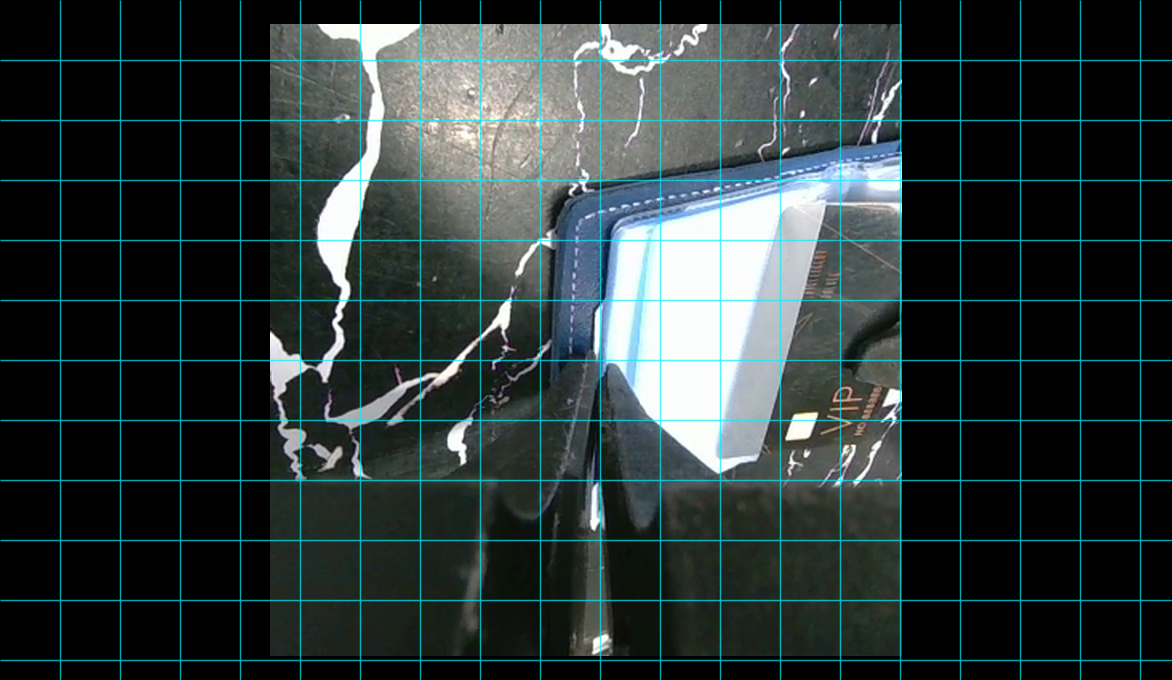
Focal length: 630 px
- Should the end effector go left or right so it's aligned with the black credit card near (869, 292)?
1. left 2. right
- 2. right
